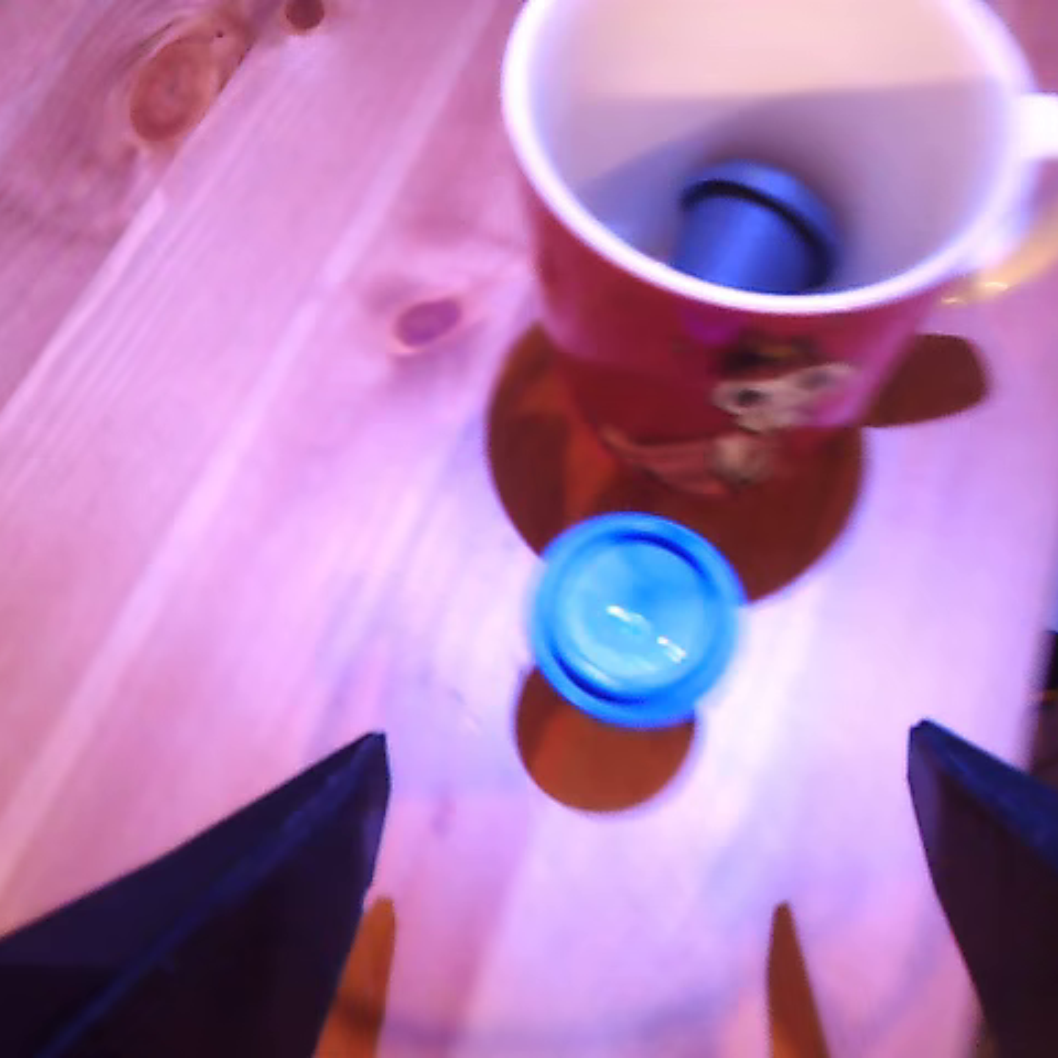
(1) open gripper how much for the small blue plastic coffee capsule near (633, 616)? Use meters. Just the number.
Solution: 0.032
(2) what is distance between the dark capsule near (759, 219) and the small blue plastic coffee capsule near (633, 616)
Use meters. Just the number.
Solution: 0.089
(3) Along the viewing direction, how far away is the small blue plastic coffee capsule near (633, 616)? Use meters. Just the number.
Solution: 0.156
